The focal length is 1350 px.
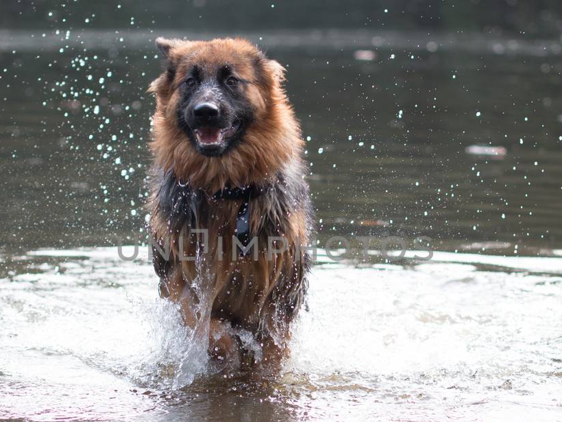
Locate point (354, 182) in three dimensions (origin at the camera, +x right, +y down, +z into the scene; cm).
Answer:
(59, -23, 1086)

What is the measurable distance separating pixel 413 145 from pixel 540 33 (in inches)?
323

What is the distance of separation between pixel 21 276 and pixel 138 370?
74.6 inches

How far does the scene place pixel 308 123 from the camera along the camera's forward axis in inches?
515

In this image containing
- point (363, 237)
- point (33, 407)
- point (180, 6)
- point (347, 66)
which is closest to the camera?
point (33, 407)

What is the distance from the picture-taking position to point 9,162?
11.3 meters

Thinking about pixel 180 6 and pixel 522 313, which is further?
pixel 180 6

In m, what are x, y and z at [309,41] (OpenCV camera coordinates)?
(0.38, -2.28, 18.21)

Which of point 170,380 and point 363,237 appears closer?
point 170,380

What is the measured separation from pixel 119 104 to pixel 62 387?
794 cm

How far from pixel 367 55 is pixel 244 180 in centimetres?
1108

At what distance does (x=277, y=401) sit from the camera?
20.8 feet

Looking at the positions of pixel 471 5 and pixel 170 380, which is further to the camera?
pixel 471 5

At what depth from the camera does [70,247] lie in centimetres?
925

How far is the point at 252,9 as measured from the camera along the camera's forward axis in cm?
2108

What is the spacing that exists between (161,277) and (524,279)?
2.67 metres

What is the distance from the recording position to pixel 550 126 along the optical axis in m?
13.2

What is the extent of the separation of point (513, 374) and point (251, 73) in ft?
6.47

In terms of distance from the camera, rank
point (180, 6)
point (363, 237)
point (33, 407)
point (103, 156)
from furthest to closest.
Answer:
1. point (180, 6)
2. point (103, 156)
3. point (363, 237)
4. point (33, 407)

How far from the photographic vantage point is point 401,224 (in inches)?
386

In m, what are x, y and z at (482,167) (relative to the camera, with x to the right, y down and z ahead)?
(1.72, -0.37, 11.46)

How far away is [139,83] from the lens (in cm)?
1502

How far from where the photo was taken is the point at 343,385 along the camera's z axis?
657 centimetres
